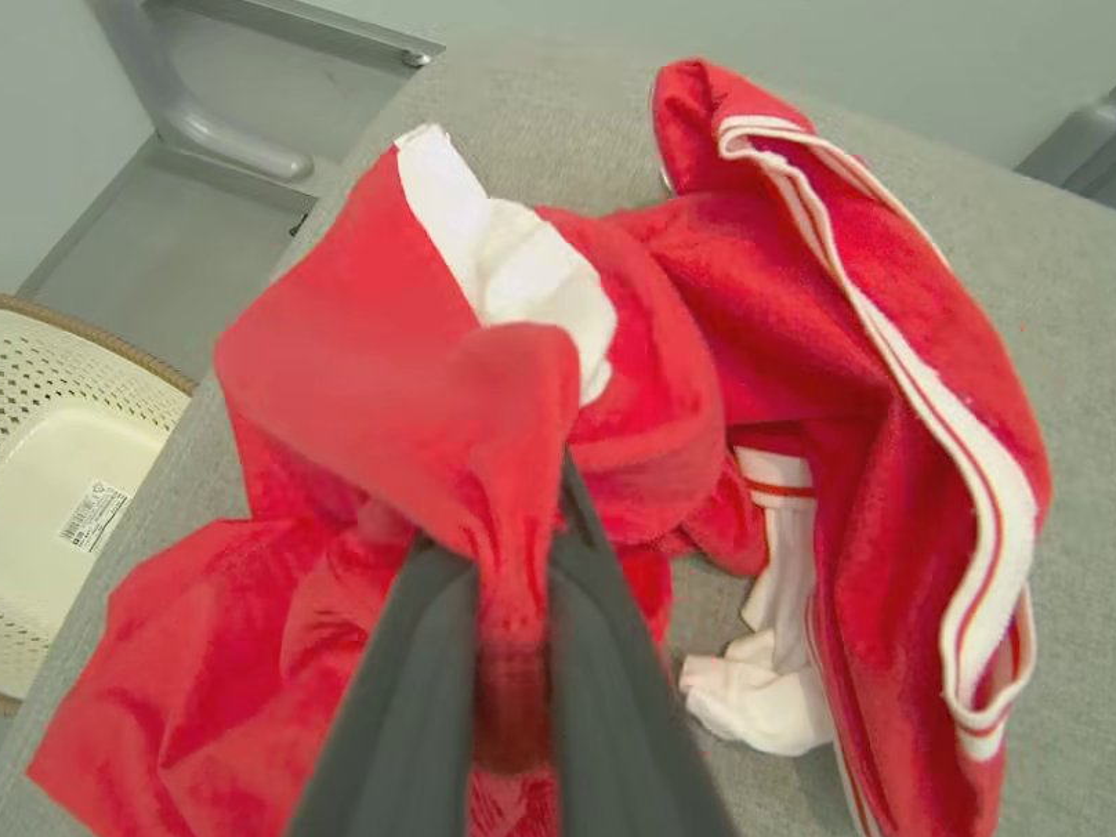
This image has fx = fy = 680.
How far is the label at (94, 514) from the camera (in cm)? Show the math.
Actual size ≈ 6.3 cm
Opposite edges: (74, 545), (114, 486)
Size in the image = √((114 - 74)² + (545 - 486)²) = 71 px
Distance from the camera = focal length × actual size / size in the image = 680 × 6.3 / 71 = 60.3 cm
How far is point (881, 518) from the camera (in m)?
0.17
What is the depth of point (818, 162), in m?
0.18
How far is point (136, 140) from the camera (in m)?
0.65
